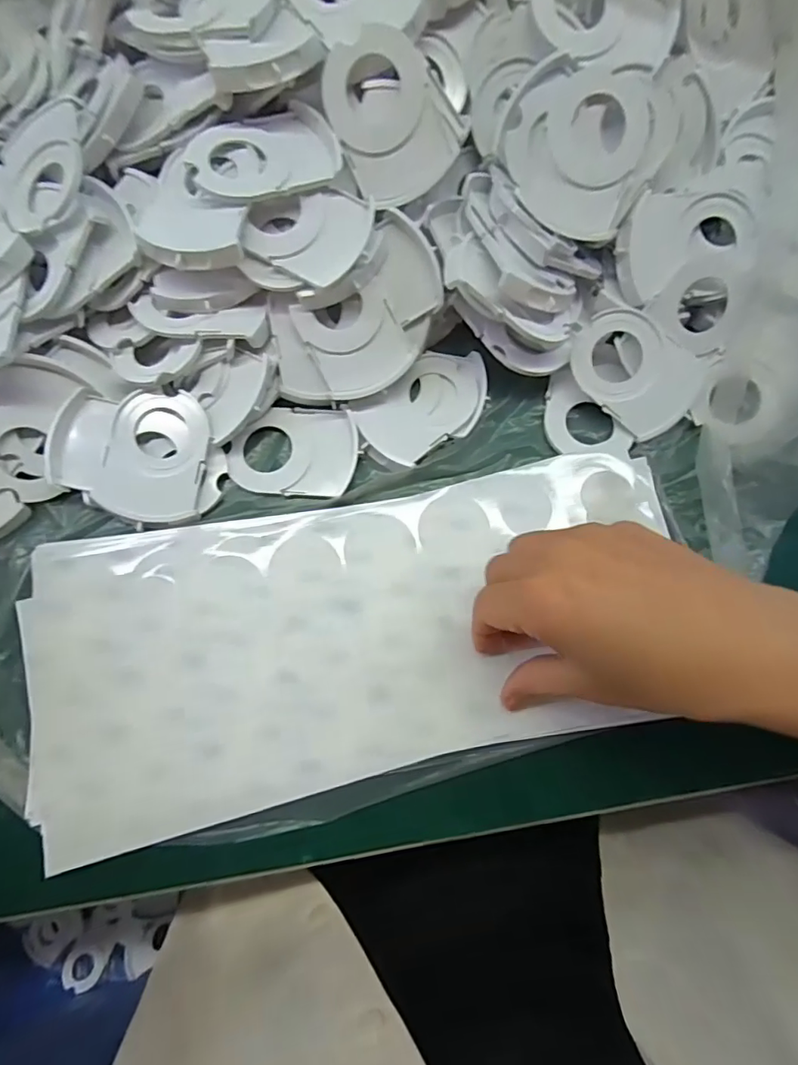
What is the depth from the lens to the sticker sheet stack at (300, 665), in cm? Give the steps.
Edges: (20, 641), (665, 530)
Real span across the line of sight ≈ 34.6 cm
Apparent span = √((665 − 20)² + (641 − 530)²) = 654 px
Focal length ≈ 520 px
Depth = focal length × real span ÷ apparent span = 520 × 34.6 ÷ 654 = 27.5 cm
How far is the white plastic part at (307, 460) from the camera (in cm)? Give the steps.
Edges: (227, 453), (358, 453)
Real span across the line of sight ≈ 7.7 cm
Apparent span = 358 − 227 = 131 px
Depth = focal length × real span ÷ apparent span = 520 × 7.7 ÷ 131 = 30.6 cm
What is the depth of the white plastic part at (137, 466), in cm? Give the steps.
Edges: (45, 456), (208, 456)
Real span across the line of sight ≈ 9.2 cm
Apparent span = 208 − 45 = 163 px
Depth = focal length × real span ÷ apparent span = 520 × 9.2 ÷ 163 = 29.3 cm
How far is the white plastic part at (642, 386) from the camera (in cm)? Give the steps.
Edges: (585, 325), (685, 415)
Real span across the line of sight ≈ 7.9 cm
Apparent span = √((685 − 585)² + (415 − 325)²) = 135 px
Depth = focal length × real span ÷ apparent span = 520 × 7.9 ÷ 135 = 30.4 cm
